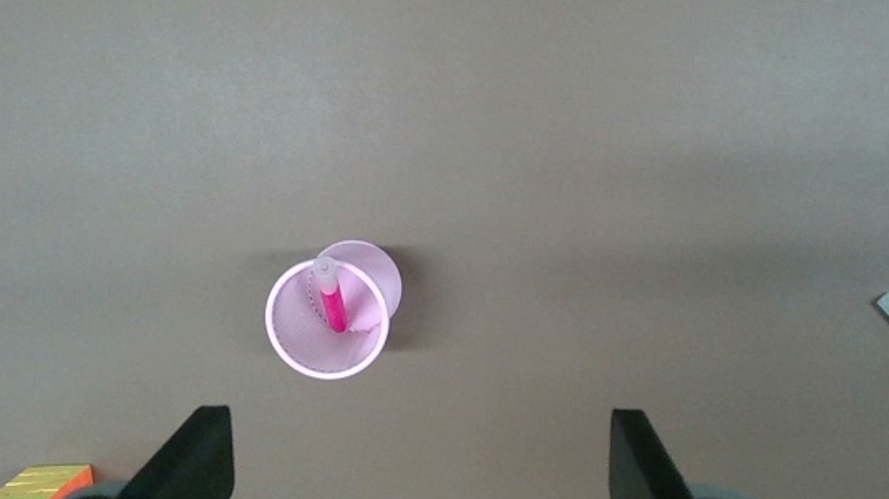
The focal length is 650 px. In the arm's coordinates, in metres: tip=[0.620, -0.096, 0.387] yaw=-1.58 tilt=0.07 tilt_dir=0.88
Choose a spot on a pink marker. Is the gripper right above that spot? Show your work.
Pink marker: pixel (332, 300)
Going straight down, the gripper lands at: (477, 257)
Offset right in the picture ~ -0.108 m
Offset up in the picture ~ -0.023 m
Picture right, in the arm's axes = (cos(yaw), sin(yaw)) = (cos(-1.58), sin(-1.58)) = (-0.009, -1.000)
Picture up, in the arm's axes = (-sin(yaw), cos(yaw)) = (1.000, -0.009)
Move = offset right * picture right + offset up * picture up = -0.108 * (-0.009, -1.000) + (-0.023) * (1.000, -0.009) = (-0.022, 0.108) m
Target = tip + move = (0.620, -0.096) + (-0.022, 0.108) = (0.598, 0.012) m
Distance to move = sqrt((-0.022)**2 + 0.108**2) = 0.110 m
Lined up (within 0.02 m)? 0.110 >= 0.02, so no
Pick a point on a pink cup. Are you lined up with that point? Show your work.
Pink cup: pixel (325, 353)
Going straight down, the gripper lands at: (477, 257)
Offset right in the picture ~ -0.119 m
Offset up in the picture ~ -0.068 m
Picture right, in the arm's axes = (cos(yaw), sin(yaw)) = (cos(-1.58), sin(-1.58)) = (-0.009, -1.000)
Picture up, in the arm's axes = (-sin(yaw), cos(yaw)) = (1.000, -0.009)
Move = offset right * picture right + offset up * picture up = -0.119 * (-0.009, -1.000) + (-0.068) * (1.000, -0.009) = (-0.067, 0.120) m
Target = tip + move = (0.620, -0.096) + (-0.067, 0.120) = (0.553, 0.024) m
Distance to move = sqrt((-0.067)**2 + 0.120**2) = 0.137 m
Lined up (within 0.02 m)? 0.137 >= 0.02, so no
